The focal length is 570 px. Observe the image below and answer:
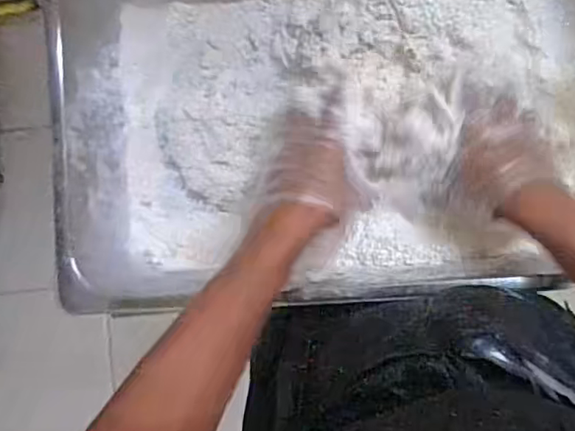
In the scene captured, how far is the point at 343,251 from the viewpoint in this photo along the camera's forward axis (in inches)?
21.51

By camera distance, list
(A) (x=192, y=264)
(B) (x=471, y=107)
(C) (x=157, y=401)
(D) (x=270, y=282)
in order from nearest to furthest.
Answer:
1. (C) (x=157, y=401)
2. (D) (x=270, y=282)
3. (B) (x=471, y=107)
4. (A) (x=192, y=264)

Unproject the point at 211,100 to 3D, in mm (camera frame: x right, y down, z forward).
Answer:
(-75, -119, 595)

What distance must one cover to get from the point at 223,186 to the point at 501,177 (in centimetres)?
28.2

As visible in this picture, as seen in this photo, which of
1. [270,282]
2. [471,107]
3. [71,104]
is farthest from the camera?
[71,104]

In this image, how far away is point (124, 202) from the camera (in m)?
0.601

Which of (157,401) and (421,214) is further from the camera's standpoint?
(421,214)

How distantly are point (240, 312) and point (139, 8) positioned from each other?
34.4cm

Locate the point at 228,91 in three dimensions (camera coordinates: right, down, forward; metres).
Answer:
(-0.059, -0.128, 0.591)

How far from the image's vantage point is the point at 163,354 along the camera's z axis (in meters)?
0.399

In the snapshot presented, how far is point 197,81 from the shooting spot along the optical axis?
59.4 centimetres

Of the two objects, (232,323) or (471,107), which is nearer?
(232,323)

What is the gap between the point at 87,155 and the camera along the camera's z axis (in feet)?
1.804

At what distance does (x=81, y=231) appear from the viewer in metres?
0.545

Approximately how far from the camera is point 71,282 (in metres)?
0.523

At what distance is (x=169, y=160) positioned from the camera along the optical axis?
24.02 inches

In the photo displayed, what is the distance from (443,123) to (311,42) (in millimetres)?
151

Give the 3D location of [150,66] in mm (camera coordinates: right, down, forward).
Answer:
(-137, -153, 599)

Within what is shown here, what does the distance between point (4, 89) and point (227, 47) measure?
1029 millimetres

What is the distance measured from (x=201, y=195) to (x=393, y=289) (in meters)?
0.230

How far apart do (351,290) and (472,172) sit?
15.0cm

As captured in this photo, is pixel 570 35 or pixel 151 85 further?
pixel 151 85

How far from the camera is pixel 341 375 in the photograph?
1.233ft
